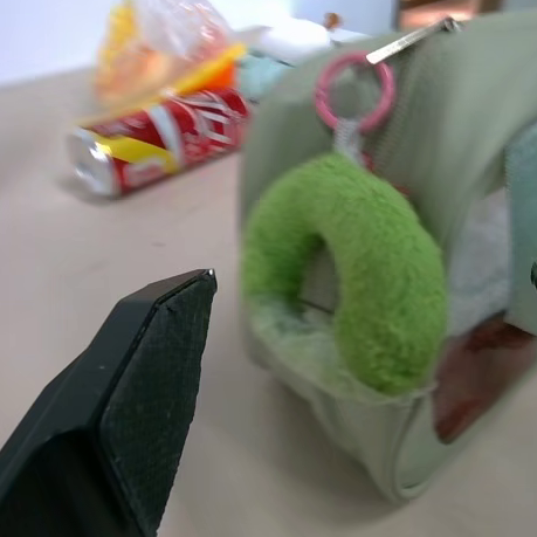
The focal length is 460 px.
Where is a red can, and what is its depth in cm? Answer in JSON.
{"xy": [122, 153], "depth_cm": 32.2}
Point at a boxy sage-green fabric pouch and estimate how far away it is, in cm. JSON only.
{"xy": [536, 128], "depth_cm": 13.0}
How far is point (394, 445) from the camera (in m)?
0.155
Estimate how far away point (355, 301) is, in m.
0.109
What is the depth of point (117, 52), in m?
0.398
